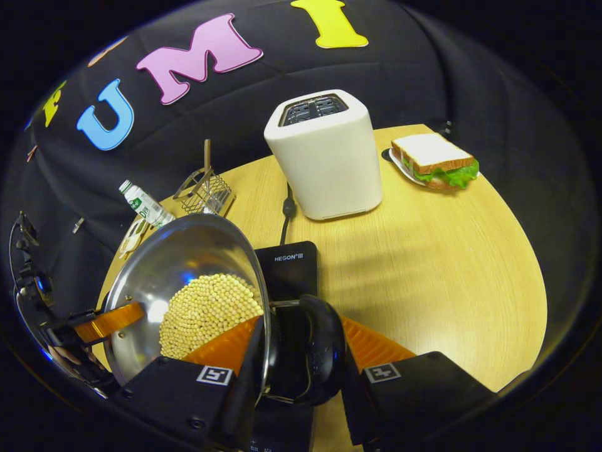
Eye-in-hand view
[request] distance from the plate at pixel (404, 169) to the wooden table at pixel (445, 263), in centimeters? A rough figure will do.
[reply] Roughly 19cm
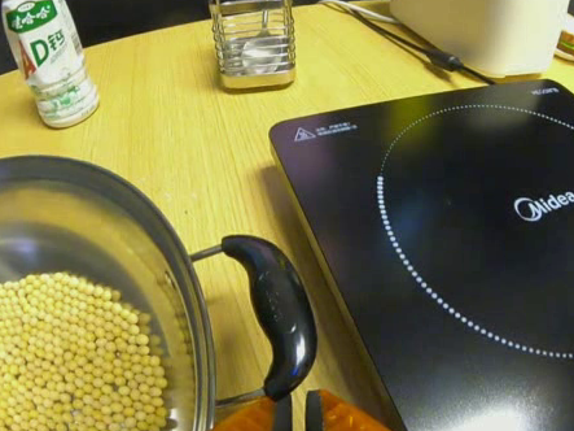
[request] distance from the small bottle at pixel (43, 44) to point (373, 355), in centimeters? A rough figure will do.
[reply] Roughly 37cm
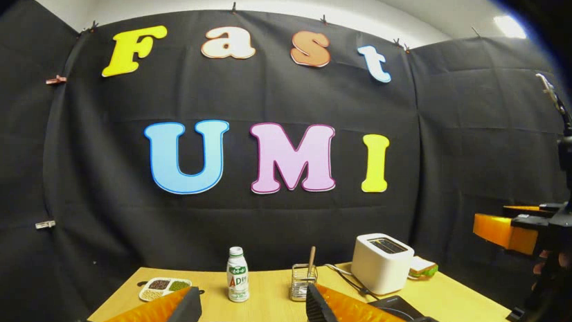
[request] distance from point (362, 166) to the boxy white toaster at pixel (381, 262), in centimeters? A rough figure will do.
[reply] Roughly 53cm
